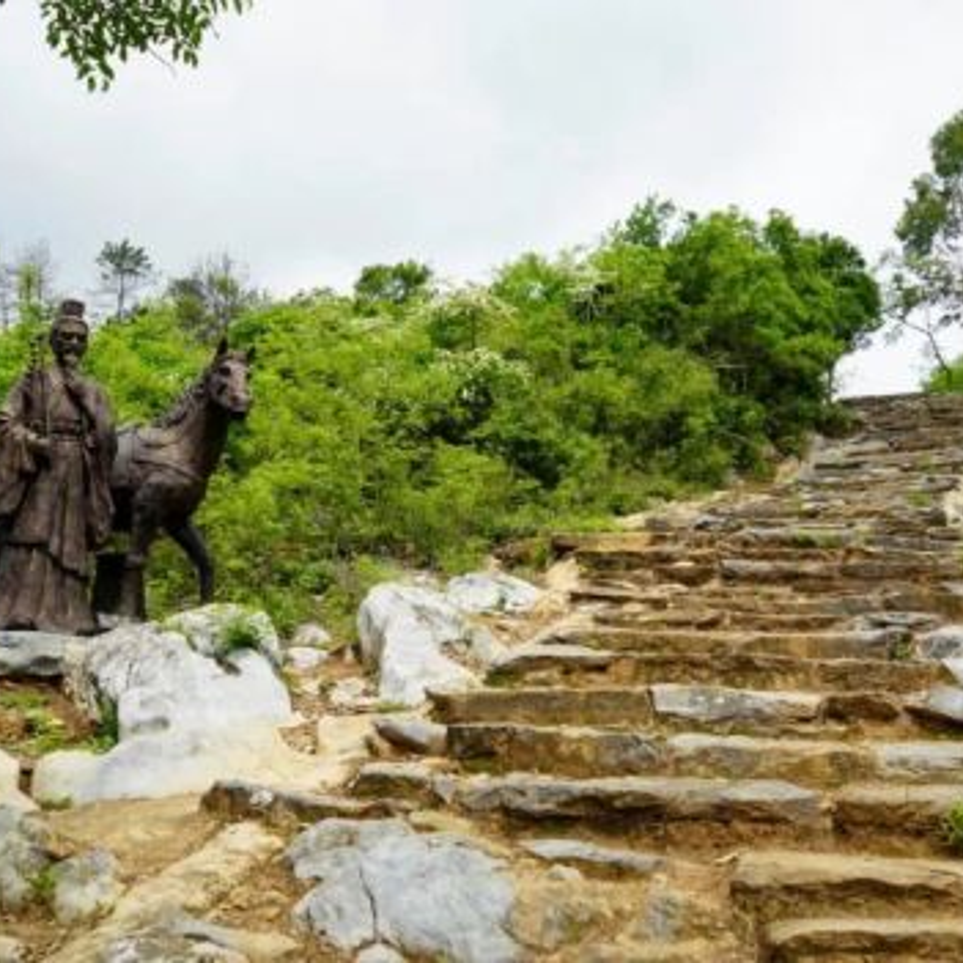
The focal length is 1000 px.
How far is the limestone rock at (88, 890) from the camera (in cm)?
313.7
